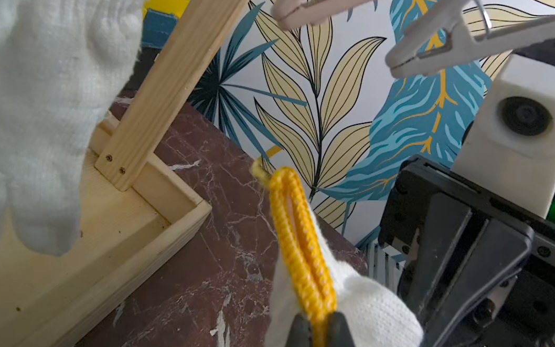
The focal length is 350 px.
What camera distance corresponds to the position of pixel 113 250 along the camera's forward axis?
40.5cm

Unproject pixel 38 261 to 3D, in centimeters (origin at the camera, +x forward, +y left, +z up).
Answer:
(35.5, 21.0, -7.0)

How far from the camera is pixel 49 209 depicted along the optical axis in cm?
21.0

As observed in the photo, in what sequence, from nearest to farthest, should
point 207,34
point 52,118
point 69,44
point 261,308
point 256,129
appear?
point 69,44 → point 52,118 → point 207,34 → point 261,308 → point 256,129

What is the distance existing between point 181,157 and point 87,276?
25.4cm

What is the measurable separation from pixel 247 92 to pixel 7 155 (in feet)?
1.957

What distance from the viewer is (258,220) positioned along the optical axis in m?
0.603

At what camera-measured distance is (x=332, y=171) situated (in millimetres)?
759

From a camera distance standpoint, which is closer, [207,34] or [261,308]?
[207,34]

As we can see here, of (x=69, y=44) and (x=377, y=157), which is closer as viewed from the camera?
(x=69, y=44)

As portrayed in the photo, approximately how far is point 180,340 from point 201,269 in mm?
89

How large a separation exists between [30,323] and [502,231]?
34.9cm

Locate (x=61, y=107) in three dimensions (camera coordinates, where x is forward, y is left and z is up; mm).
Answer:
(168, 95, 29)

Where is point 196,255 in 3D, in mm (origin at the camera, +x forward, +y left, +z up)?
(476, 98, -94)

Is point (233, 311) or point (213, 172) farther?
point (213, 172)

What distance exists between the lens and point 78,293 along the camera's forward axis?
1.171 feet

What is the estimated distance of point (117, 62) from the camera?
0.166m

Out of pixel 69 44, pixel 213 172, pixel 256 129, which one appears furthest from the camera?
pixel 256 129

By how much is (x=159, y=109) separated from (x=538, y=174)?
0.372 meters

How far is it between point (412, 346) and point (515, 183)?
0.101m

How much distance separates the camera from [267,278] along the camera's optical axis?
0.522m

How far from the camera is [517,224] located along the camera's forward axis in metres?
0.163

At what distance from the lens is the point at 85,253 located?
0.386 metres
